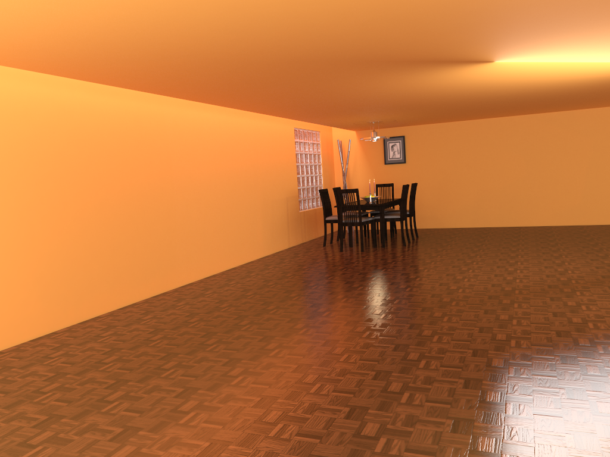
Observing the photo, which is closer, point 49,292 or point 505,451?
point 505,451

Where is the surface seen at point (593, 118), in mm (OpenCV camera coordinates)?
(4209, -1606, 7720)

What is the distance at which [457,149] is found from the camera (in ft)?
27.9

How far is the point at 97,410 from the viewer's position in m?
2.37

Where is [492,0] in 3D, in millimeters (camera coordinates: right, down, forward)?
(835, -1019, 2356)

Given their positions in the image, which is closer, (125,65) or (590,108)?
(125,65)

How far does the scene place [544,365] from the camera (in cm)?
256

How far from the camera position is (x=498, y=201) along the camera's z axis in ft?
27.4

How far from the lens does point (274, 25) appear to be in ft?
8.32

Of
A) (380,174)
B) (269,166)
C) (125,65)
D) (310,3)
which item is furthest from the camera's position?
(380,174)

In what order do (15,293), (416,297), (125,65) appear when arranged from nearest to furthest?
(125,65) < (15,293) < (416,297)

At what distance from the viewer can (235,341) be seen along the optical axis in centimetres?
327

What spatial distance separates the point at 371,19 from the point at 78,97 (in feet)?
8.27

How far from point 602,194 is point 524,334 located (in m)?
5.77

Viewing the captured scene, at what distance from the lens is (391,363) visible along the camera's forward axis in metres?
2.72

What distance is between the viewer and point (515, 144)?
816cm

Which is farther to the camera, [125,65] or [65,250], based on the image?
[65,250]

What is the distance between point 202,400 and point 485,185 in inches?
276

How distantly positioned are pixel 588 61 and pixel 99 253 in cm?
404

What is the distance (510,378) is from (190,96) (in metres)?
3.26

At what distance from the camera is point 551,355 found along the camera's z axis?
2688mm

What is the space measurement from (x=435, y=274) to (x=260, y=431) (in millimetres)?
3228

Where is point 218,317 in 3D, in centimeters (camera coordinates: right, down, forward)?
(-64, 65, 387)
